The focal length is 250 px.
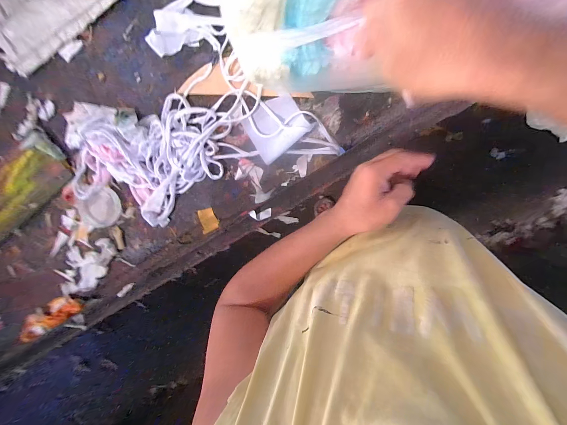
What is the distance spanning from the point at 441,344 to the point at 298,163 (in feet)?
1.225

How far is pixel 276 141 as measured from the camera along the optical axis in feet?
1.587

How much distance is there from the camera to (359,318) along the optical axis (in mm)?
265

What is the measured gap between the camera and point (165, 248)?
0.572 metres

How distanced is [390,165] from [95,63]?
65.8cm

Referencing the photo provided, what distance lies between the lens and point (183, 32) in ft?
1.649

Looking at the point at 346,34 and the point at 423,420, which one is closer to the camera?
the point at 423,420

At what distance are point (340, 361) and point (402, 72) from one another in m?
0.260

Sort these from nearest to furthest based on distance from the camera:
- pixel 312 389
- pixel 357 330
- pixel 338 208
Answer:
pixel 312 389 < pixel 357 330 < pixel 338 208

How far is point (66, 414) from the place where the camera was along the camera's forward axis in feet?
1.918

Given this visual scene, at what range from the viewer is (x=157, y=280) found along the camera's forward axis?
1.934 ft

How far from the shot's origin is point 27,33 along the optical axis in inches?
21.00

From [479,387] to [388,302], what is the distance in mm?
102

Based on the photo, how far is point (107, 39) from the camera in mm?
532

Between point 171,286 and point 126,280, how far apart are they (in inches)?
4.42

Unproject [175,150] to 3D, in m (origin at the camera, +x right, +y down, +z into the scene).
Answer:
(-0.220, -0.127, 0.505)

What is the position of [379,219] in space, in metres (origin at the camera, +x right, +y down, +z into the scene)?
(0.131, 0.009, 0.337)

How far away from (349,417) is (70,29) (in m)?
0.832

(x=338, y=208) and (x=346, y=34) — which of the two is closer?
(x=346, y=34)

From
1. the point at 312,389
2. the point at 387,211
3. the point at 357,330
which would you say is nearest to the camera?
the point at 312,389

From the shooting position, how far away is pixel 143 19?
0.512m

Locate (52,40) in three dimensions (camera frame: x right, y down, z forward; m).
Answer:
(-0.502, -0.375, 0.536)
